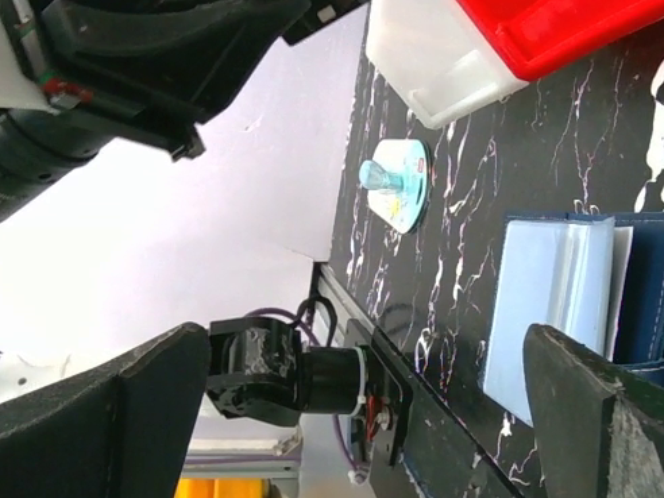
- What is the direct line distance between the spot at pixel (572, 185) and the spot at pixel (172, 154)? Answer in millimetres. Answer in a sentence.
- In the real scene, the spot at pixel (572, 185) and the spot at pixel (172, 154) are separated by 206 millimetres, point to point.
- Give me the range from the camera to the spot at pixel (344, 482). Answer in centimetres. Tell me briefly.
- The spot at pixel (344, 482) sits 60.8 centimetres from the camera.
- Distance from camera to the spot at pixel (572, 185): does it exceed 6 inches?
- yes
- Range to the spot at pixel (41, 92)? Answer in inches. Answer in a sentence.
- The z-distance from the camera to the spot at pixel (41, 92) is 9.8 inches.
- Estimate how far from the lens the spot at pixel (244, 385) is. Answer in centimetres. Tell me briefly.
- The depth of the spot at pixel (244, 385) is 48.6 centimetres.
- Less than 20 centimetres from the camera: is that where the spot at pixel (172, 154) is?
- no
